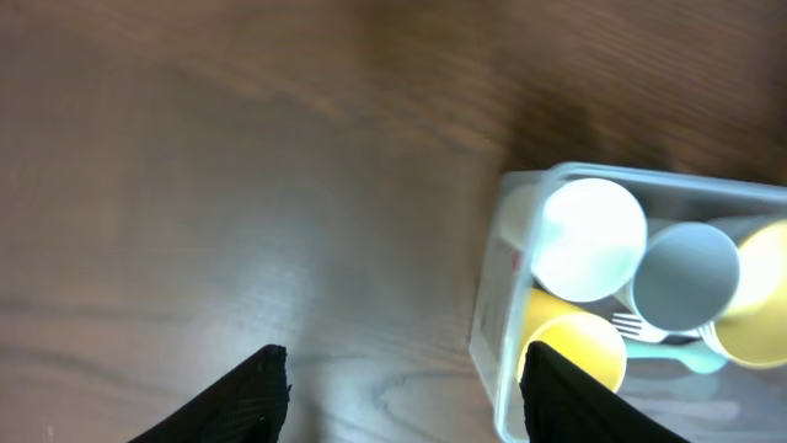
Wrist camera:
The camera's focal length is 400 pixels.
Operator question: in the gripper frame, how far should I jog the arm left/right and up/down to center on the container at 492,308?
7.1 cm right and 11.3 cm down.

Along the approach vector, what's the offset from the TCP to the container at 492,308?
16.5 cm.

